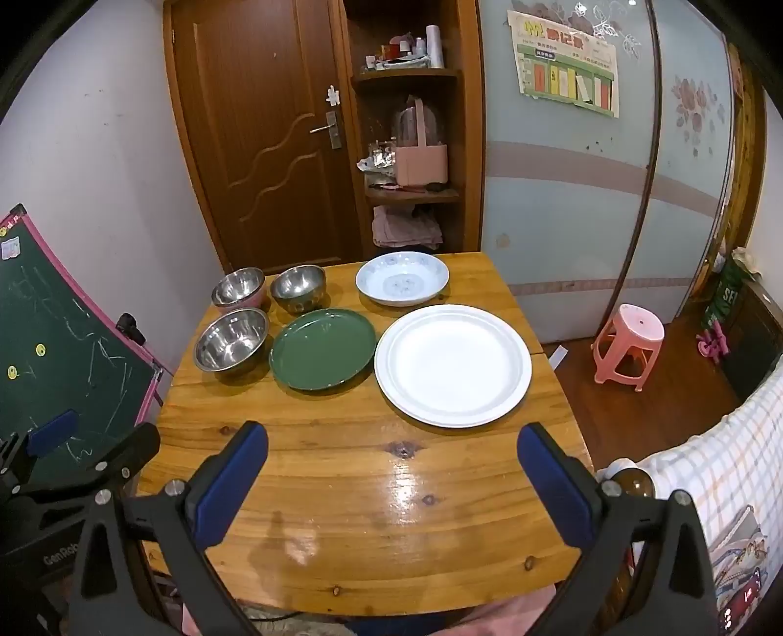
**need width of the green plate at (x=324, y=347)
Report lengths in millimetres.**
176 millimetres

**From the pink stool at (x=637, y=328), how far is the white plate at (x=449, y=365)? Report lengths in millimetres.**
1052 millimetres

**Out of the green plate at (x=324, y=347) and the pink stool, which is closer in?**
the green plate

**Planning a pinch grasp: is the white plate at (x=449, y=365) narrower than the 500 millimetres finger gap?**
yes

